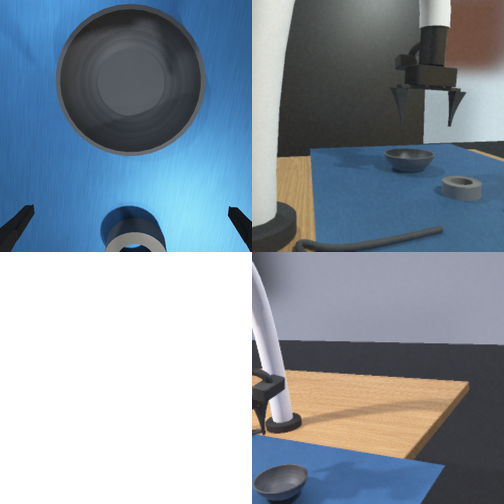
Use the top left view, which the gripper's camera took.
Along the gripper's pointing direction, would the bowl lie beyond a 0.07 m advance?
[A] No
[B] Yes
B
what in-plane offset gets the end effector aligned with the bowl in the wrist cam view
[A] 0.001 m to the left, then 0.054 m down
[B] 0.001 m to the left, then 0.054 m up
B
